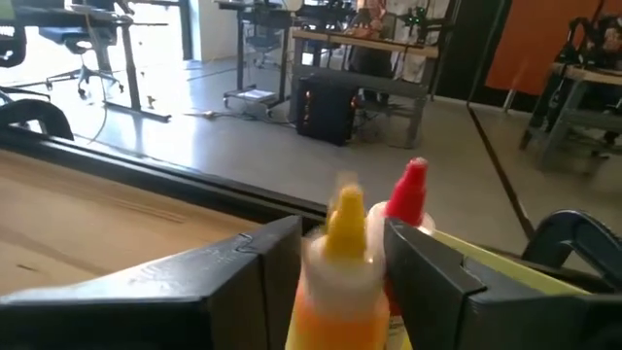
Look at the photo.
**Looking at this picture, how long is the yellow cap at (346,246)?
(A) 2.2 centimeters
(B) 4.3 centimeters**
(A)

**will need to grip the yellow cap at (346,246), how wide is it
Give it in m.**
0.011 meters

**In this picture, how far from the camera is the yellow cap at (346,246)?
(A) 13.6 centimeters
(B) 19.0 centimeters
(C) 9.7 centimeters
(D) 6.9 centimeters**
(C)

